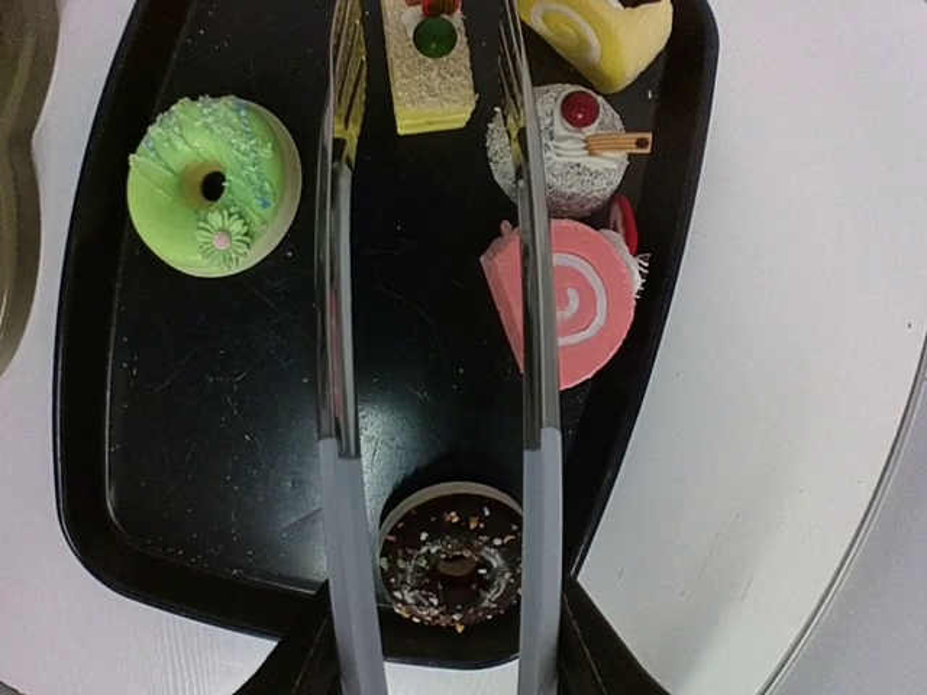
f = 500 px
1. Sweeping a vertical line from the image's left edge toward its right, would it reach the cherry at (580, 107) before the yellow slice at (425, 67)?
no
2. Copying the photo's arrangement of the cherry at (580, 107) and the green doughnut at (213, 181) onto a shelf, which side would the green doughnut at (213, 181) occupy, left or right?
left
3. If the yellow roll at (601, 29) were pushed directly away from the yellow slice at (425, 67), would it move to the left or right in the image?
right
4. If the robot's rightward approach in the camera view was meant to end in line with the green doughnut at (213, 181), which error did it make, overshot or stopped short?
overshot
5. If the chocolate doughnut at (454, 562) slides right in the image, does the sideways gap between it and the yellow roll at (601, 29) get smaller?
yes
